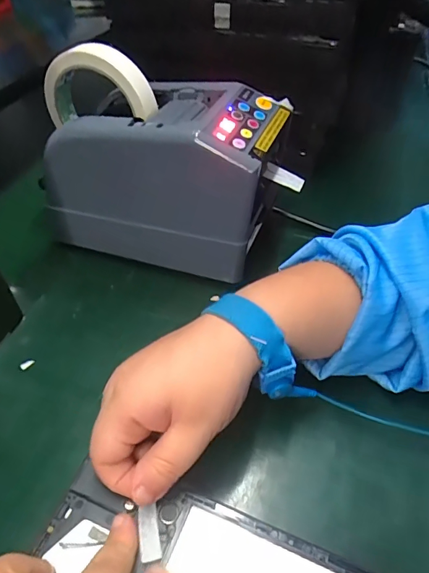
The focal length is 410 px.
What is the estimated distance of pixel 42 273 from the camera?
1.252 feet

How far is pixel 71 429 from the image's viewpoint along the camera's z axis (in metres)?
0.276

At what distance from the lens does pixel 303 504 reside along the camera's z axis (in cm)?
23.9

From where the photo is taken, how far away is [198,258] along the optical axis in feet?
1.160

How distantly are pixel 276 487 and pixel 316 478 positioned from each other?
0.087 ft

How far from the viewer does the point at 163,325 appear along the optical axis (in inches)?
13.47

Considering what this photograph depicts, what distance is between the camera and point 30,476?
10.06 inches

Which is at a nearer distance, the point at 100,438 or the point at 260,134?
the point at 100,438

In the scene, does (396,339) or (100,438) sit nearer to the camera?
(100,438)

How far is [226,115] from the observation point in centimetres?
30.5

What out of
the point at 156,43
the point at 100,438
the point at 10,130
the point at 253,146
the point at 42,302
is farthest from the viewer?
the point at 10,130

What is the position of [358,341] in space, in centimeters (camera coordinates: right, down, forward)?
(8.7, 3.4, 25.0)

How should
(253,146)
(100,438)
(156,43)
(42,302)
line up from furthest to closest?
(156,43), (42,302), (253,146), (100,438)

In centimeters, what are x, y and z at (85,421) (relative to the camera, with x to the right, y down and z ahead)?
(-8.7, 9.2, 28.0)

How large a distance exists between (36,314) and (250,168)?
215mm

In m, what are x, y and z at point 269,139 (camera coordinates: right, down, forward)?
(0.041, -0.109, 0.307)

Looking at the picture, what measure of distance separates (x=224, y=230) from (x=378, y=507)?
21.1cm

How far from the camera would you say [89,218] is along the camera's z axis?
371mm

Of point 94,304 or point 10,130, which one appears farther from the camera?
point 10,130

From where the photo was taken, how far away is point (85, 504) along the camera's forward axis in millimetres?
221

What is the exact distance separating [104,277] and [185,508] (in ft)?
0.732

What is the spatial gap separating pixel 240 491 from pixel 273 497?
0.019 metres

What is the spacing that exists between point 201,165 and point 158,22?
222 millimetres
